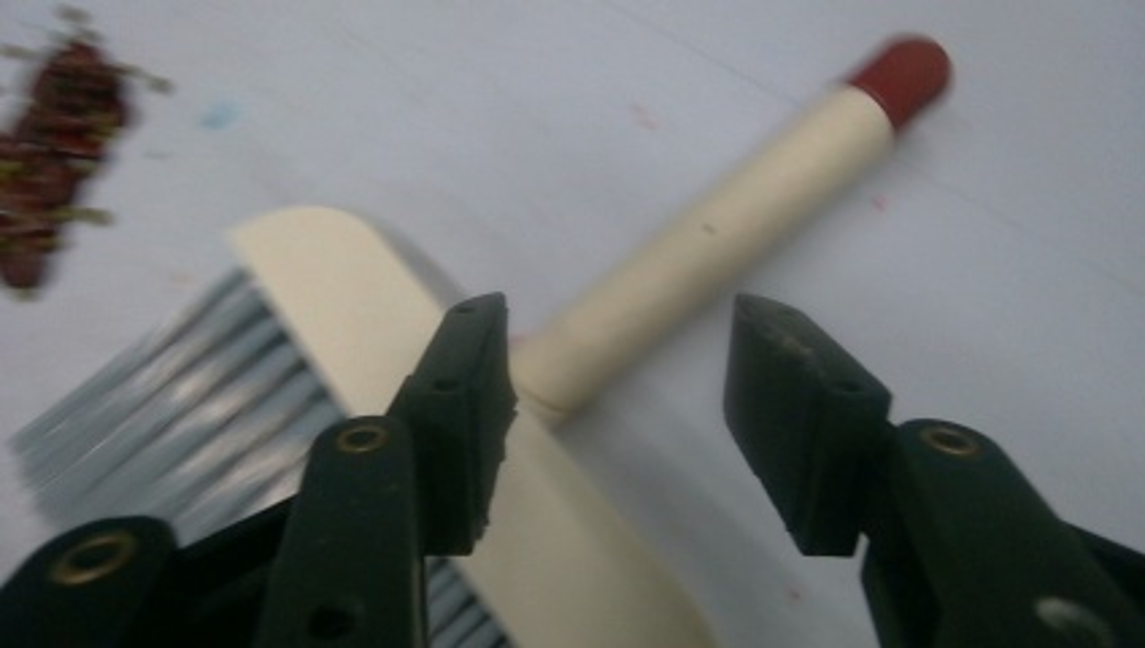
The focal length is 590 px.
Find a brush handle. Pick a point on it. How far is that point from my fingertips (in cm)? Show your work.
Where the fingertips would meet: pixel (617, 358), depth ≈ 11.2 cm
Brush handle: pixel (833, 144), depth ≈ 15.8 cm
Forward = object depth − fingertip depth = 15.8 − 11.2 = 4.6 cm
Right of the fingertips ≈ 6.2 cm
Down from the fingertips ≈ -5.5 cm
Straight-line distance = √(forward² + right² + down²) = √(4.6² + 6.2² + (-5.5)²) = 9.5 cm
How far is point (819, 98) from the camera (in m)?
0.183
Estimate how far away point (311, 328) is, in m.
0.140
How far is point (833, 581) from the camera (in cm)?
13.2
